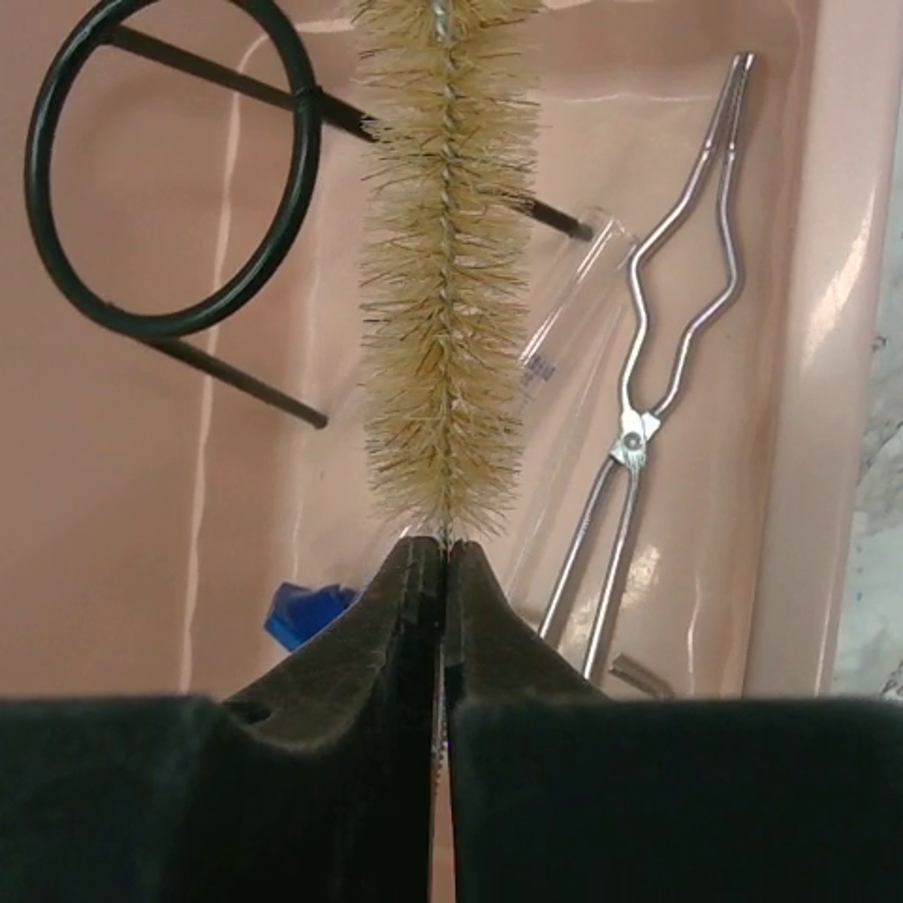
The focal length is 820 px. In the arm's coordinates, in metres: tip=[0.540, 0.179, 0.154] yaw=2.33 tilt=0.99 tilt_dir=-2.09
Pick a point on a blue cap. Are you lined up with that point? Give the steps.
Blue cap: at (296, 612)
Going straight down, the gripper lands at: (619, 531)
Gap right in the image ≈ -0.097 m
Gap up in the image ≈ -0.025 m
Image right, in the arm's axes = (cos(yaw), sin(yaw)) = (cos(2.33), sin(2.33)) = (-0.688, 0.725)
Image up, in the arm's axes = (-sin(yaw), cos(yaw)) = (-0.725, -0.688)
Move = gap right · image right + gap up · image up = -0.097 · (-0.688, 0.725) + (-0.025) · (-0.725, -0.688) = (0.085, -0.053) m
Target = tip + move = (0.540, 0.179) + (0.085, -0.053) = (0.625, 0.126) m
Distance to move = √(0.085² + (-0.053)²) = 0.100 m
Lined up (within 0.02 m)? 0.100 ≥ 0.02, so no
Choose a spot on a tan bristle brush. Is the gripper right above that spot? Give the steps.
Tan bristle brush: at (444, 76)
Going straight down, the gripper lands at: (619, 531)
Gap right in the image ≈ 0.022 m, ignoring height (the point only appears left of the landing spot because of the viewpoint)
Gap up in the image ≈ 0.066 m
Image right, in the arm's axes = (cos(yaw), sin(yaw)) = (cos(2.33), sin(2.33)) = (-0.688, 0.725)
Image up, in the arm's axes = (-sin(yaw), cos(yaw)) = (-0.725, -0.688)
Move = gap right · image right + gap up · image up = 0.022 · (-0.688, 0.725) + 0.066 · (-0.725, -0.688) = (-0.063, -0.029) m
Target = tip + move = (0.540, 0.179) + (-0.063, -0.029) = (0.477, 0.150) m
Distance to move = √((-0.063)² + (-0.029)²) = 0.069 m
Lined up (within 0.02 m)? 0.069 ≥ 0.02, so no
